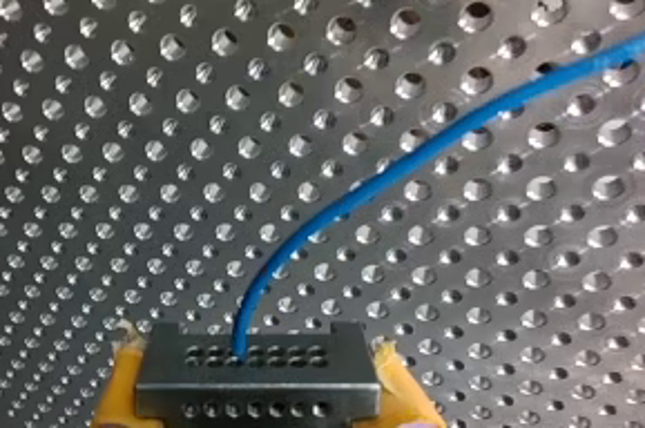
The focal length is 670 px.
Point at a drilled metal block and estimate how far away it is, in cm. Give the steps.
Position in the image: (302, 388)
Opposite edges: (139, 380), (376, 380)
Size in pixels = 376 - 139 = 237 px
Physical size ≈ 4.3 cm
Depth = focal length × physical size / size in pixels = 670 × 4.3 / 237 = 12.2 cm
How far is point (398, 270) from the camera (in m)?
0.267
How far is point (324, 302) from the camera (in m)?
0.292
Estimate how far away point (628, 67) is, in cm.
19.4
